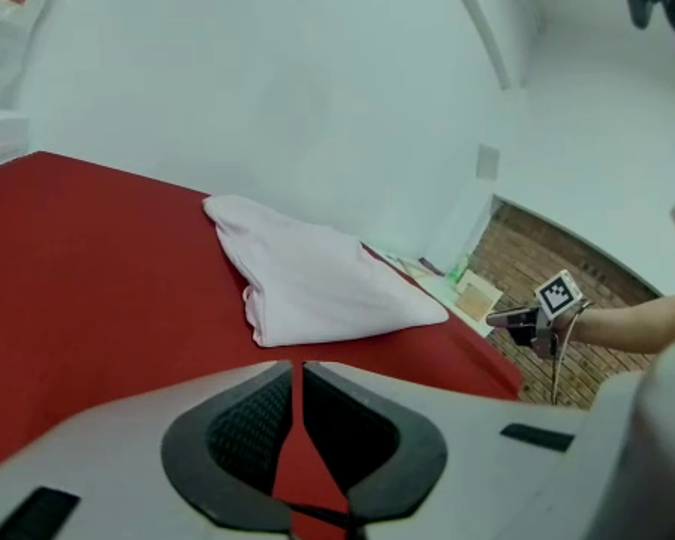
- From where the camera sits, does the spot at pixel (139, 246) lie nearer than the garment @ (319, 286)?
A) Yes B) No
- A)
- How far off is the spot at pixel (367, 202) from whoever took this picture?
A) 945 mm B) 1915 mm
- A)
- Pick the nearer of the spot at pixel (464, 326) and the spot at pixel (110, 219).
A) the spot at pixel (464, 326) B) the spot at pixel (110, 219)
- B)
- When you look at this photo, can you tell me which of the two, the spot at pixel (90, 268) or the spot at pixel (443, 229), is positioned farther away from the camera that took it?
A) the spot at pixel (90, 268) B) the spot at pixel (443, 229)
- B)
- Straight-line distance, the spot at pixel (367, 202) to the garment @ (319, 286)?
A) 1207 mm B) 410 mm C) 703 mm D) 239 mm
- C)
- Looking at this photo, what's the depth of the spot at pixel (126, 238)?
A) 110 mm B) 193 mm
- B)
